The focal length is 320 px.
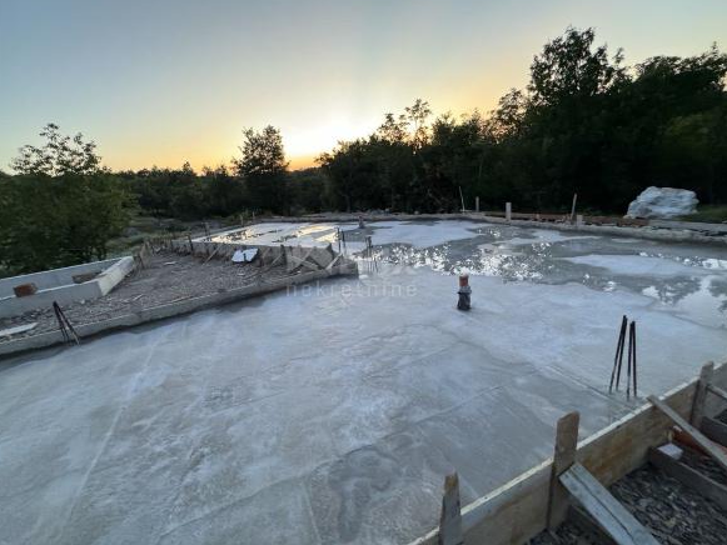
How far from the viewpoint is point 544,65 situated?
55.0 feet

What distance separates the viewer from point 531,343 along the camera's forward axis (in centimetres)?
493

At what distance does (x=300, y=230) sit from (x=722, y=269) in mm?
16822

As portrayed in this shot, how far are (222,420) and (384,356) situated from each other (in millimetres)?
2339

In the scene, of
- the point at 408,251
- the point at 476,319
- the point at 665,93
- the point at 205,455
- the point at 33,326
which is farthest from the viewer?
the point at 665,93

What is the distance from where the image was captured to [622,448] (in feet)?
9.46

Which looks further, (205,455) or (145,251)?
(145,251)

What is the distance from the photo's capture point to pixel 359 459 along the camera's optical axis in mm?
3116

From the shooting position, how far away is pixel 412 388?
4.10m

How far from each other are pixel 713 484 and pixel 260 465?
3.87m

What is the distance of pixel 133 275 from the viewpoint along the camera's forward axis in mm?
12904

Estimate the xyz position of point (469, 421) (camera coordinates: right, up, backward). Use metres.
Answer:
(1.13, -1.60, -3.48)

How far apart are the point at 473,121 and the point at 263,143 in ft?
67.7

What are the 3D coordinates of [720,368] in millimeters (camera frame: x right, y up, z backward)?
(3680, -985, -3457)

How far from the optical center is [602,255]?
9.38m

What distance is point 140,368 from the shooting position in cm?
508

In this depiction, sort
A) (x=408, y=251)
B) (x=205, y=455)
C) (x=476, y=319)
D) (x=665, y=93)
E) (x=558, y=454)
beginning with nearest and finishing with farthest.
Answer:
(x=558, y=454) < (x=205, y=455) < (x=476, y=319) < (x=408, y=251) < (x=665, y=93)

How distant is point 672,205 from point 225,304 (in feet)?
54.8

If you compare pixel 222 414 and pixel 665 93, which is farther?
pixel 665 93

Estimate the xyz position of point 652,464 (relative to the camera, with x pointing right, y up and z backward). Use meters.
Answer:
(2.71, -1.80, -3.14)

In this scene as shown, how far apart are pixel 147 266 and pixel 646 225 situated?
796 inches

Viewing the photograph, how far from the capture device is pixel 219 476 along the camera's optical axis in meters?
3.03

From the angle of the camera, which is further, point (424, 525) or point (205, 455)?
point (205, 455)
